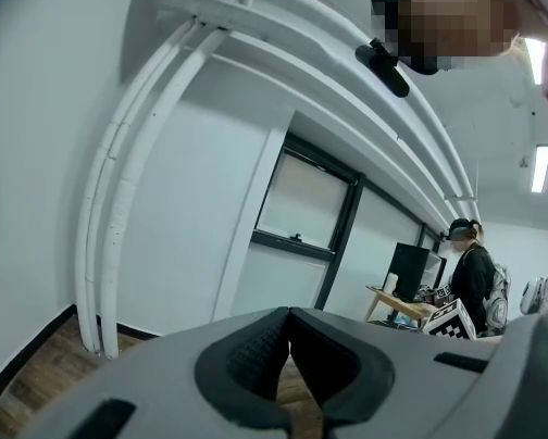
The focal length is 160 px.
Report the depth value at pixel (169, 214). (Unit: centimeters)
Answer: around 80.3 centimeters
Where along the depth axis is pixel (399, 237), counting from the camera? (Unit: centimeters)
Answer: around 183.1 centimeters
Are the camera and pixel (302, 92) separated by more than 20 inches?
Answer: yep
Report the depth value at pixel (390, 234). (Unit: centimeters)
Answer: around 175.3 centimeters
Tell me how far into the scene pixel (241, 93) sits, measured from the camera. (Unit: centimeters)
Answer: around 85.8 centimeters
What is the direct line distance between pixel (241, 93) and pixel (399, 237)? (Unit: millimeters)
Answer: around 2305 millimeters
